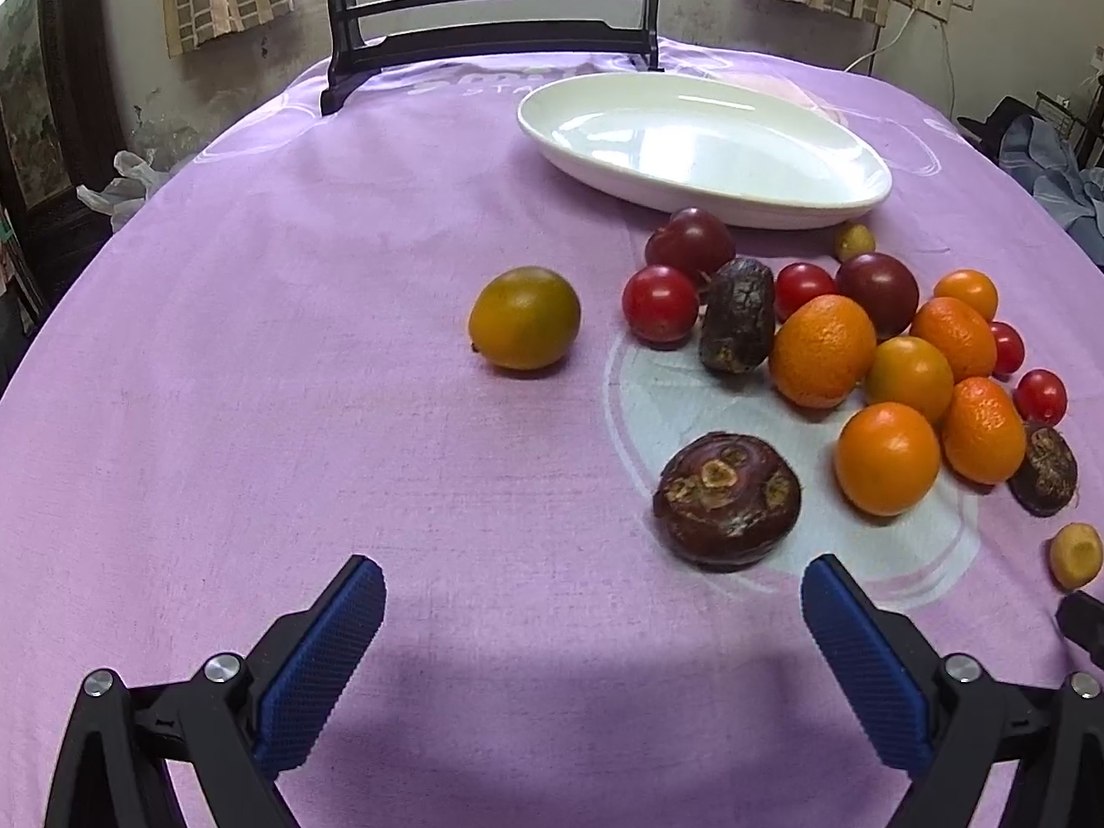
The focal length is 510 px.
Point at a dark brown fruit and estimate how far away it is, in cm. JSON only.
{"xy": [726, 500], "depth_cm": 13.5}
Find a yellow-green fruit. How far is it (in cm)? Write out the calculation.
Position in the image: (525, 318)
Edges: (500, 369), (550, 269)
Size in pixels = sqrt((550 - 500)**2 + (369 - 269)**2) = 112 px
True size ~ 4.0 cm
Distance from the camera = focal length * true size / size in pixels = 510 * 4.0 / 112 = 18.2 cm
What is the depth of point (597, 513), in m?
0.16
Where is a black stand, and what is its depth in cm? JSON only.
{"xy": [491, 38], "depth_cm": 43.5}
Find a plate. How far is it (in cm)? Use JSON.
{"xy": [766, 210], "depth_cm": 21.9}
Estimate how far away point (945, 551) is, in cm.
14.5
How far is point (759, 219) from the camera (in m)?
0.23
